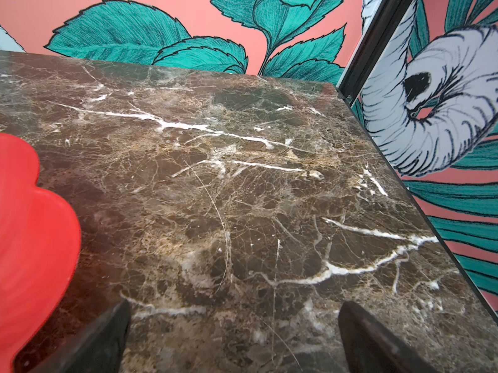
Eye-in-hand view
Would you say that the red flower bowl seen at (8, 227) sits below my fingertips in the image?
no
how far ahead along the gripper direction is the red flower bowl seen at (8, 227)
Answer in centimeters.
6.1 cm
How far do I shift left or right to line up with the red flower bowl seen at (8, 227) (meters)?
left 0.157 m
